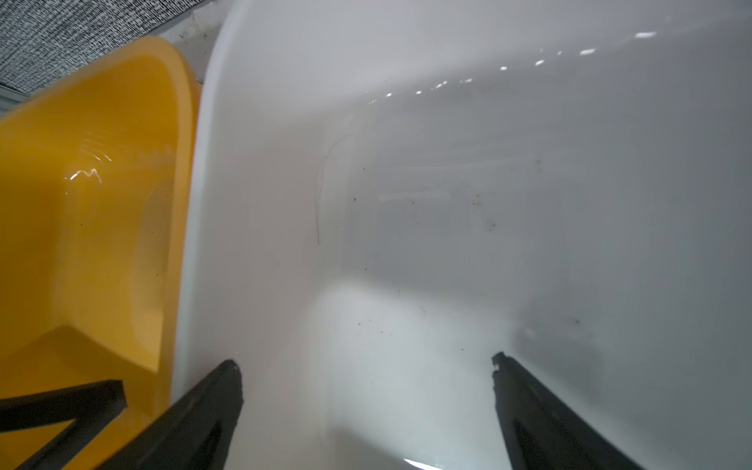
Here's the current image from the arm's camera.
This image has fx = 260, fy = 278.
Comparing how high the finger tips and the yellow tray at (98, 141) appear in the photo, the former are lower.
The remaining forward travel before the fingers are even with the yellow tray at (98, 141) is 7 inches.
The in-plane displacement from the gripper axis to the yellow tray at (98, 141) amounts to 9 inches to the left and 2 inches up.
